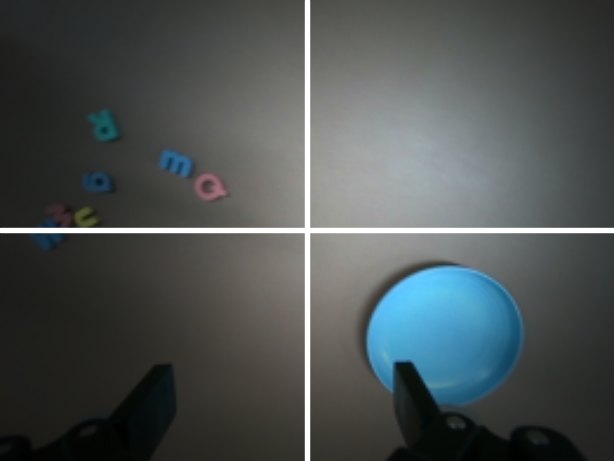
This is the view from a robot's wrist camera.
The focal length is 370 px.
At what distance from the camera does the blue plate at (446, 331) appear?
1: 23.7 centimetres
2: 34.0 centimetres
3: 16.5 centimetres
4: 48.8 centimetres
4: 48.8 centimetres
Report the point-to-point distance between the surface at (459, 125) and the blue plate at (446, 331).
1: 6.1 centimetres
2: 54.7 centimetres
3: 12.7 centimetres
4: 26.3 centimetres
4: 26.3 centimetres
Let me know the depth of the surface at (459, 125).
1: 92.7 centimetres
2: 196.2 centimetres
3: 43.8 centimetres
3: 43.8 centimetres
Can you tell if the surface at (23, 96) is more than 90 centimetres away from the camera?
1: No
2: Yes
1: No
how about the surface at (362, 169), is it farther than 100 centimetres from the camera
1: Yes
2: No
2: No
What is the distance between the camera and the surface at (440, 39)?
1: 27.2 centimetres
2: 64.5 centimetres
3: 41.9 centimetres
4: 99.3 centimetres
3: 41.9 centimetres
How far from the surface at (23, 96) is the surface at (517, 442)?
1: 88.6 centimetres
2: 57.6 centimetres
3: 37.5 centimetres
2: 57.6 centimetres
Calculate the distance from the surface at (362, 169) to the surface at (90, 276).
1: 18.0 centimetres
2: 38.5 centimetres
2: 38.5 centimetres
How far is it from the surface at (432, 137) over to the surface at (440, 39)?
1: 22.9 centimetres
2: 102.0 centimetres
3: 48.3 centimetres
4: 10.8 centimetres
4: 10.8 centimetres
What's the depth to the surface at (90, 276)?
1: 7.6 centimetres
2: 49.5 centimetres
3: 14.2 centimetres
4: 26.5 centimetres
2: 49.5 centimetres
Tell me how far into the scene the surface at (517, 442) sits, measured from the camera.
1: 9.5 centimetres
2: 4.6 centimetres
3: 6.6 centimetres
1: 9.5 centimetres
